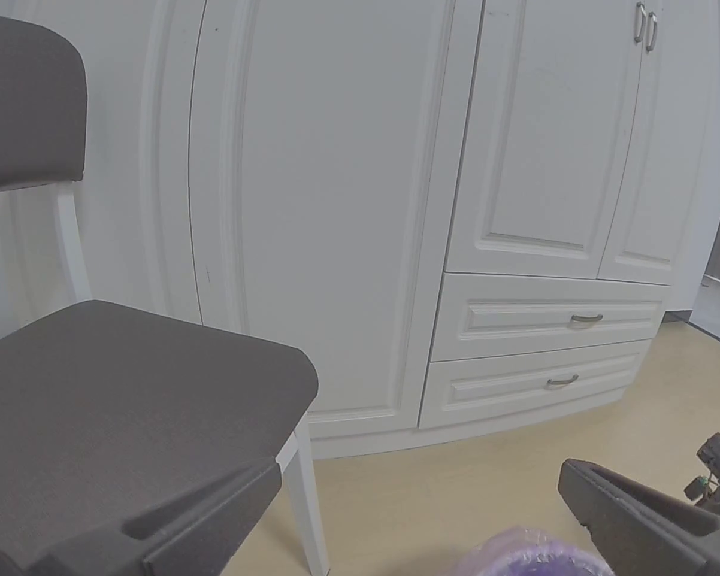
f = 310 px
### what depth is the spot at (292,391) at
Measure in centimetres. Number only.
23.0

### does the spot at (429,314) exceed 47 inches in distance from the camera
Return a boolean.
False

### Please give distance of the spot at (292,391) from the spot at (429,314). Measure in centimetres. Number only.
36.1

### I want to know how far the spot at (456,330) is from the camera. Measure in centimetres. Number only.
56.6

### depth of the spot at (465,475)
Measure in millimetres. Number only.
598

